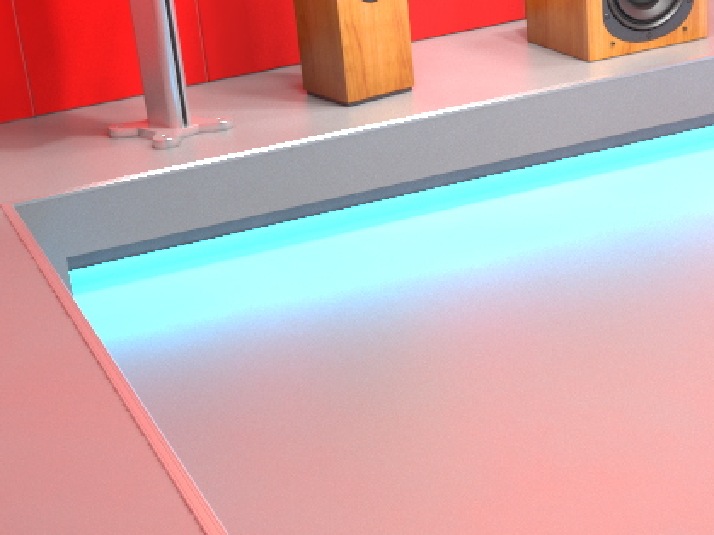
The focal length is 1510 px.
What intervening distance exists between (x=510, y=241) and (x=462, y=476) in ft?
3.72

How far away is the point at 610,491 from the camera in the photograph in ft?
7.95

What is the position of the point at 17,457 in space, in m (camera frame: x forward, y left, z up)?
(2.18, 0.50, -0.28)

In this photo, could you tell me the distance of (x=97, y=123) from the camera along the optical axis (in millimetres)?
4002

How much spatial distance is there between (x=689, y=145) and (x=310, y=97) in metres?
1.02

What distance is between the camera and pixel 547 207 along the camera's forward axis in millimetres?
3759

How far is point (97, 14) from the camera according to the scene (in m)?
4.13

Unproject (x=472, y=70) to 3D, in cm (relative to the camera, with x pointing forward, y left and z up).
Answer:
(409, -31, 52)

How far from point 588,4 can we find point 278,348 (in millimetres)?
1435

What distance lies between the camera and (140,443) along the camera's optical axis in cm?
219

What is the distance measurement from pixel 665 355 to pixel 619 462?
433 millimetres

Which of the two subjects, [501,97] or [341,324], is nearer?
[341,324]

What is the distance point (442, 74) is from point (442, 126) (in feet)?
1.32

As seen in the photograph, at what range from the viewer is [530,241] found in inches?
140

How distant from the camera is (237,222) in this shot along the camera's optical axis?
3822mm

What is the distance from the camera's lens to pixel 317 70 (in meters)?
3.96

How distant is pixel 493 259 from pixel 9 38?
1.51 meters

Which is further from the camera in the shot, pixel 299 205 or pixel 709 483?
pixel 299 205

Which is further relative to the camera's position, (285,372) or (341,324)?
(341,324)

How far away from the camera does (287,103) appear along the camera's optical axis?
3985 millimetres

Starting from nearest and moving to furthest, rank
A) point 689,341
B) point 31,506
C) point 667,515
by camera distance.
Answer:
point 31,506 → point 667,515 → point 689,341

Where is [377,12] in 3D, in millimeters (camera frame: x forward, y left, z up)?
(3844, -49, 635)

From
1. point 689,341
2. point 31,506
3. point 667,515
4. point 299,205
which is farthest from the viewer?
point 299,205
